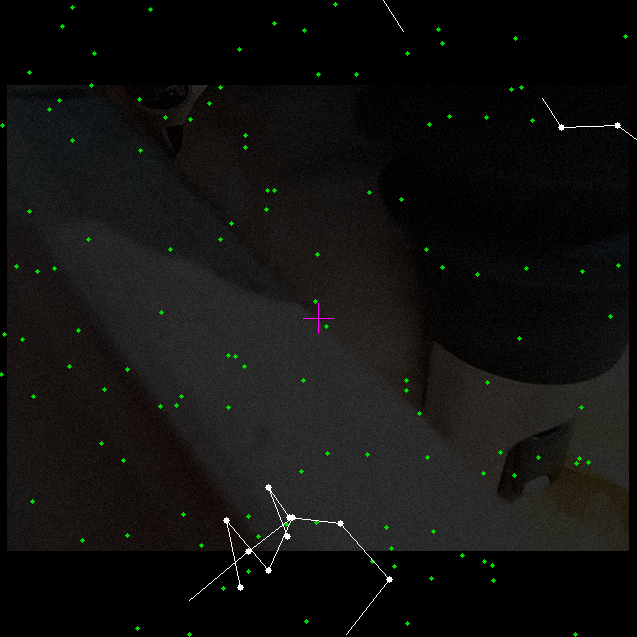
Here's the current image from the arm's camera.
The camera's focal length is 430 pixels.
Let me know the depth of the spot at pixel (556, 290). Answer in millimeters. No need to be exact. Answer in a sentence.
The estimated depth of the spot at pixel (556, 290) from the camera is 59 millimeters.
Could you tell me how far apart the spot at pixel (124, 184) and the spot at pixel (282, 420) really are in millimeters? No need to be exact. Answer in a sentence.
The distance of the spot at pixel (124, 184) from the spot at pixel (282, 420) is about 35 millimeters.
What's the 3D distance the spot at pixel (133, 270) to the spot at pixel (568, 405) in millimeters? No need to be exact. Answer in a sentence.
Measured point to point, the spot at pixel (133, 270) and the spot at pixel (568, 405) are 67 millimeters apart.
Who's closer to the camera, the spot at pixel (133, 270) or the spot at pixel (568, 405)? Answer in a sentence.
Of the spot at pixel (133, 270) and the spot at pixel (568, 405), the one in front from the camera's view is the spot at pixel (133, 270).
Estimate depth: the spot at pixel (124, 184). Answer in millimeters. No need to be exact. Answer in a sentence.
The camera sees the spot at pixel (124, 184) at a depth of 53 millimeters.
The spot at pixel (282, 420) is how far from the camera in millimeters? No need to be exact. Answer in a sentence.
From the lens, the spot at pixel (282, 420) is about 42 millimeters away.
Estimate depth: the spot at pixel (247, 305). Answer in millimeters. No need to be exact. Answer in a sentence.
From the look of it, the spot at pixel (247, 305) is 48 millimeters from the camera.
